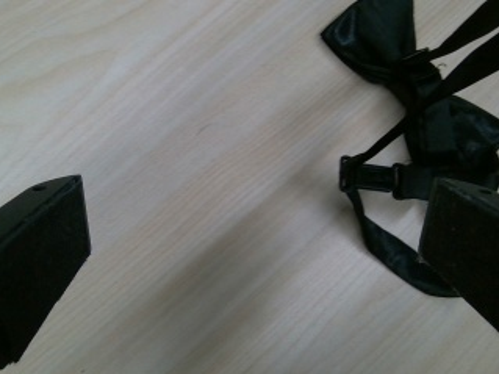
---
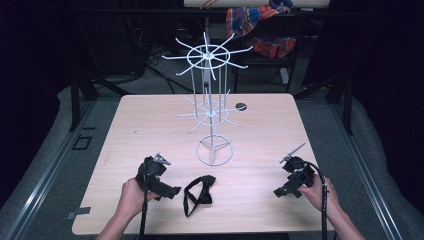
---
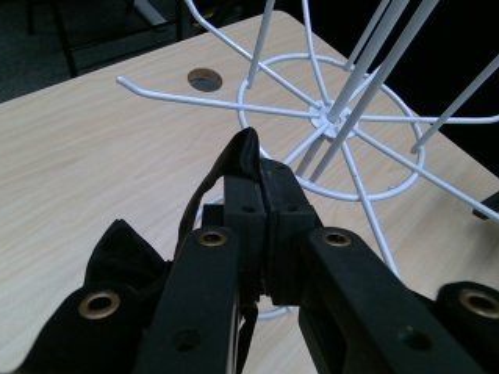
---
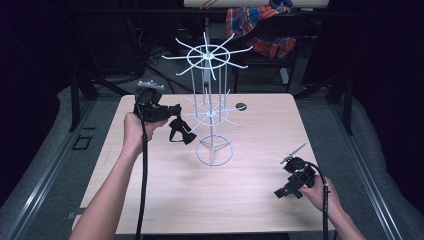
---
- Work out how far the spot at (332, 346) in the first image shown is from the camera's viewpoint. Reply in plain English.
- Roughly 154 millimeters from the viewpoint.
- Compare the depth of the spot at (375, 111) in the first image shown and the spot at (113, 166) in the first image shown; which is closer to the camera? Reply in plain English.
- The spot at (113, 166) in the first image shown is nearer the lens.
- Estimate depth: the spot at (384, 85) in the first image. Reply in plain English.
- Around 181 millimeters.
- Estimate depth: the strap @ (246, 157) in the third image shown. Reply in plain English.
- 121 millimeters.
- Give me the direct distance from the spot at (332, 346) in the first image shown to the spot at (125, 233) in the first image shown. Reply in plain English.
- ~106 millimeters
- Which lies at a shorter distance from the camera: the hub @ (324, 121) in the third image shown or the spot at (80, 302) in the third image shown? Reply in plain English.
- The spot at (80, 302) in the third image shown is nearer the lens.
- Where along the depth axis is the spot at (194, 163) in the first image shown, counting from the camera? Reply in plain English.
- That's 160 millimeters.
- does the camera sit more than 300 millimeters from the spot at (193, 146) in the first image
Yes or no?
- no
